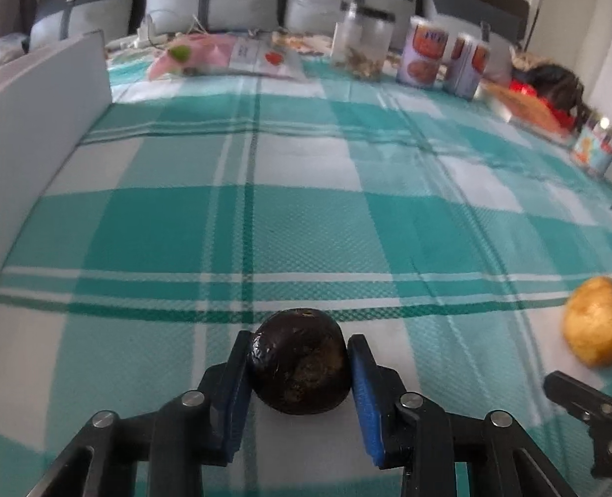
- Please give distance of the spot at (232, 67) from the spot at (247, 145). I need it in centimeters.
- Around 19.1 centimeters, point to point.
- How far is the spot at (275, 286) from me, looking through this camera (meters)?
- It's roughly 0.156 meters from the lens.
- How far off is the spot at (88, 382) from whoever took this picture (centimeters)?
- Estimated at 10.6 centimeters.
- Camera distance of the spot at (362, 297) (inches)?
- Maybe 6.2 inches.
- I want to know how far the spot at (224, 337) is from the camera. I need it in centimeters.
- The camera is 13.4 centimeters from the spot at (224, 337).
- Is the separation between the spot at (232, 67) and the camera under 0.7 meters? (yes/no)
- yes
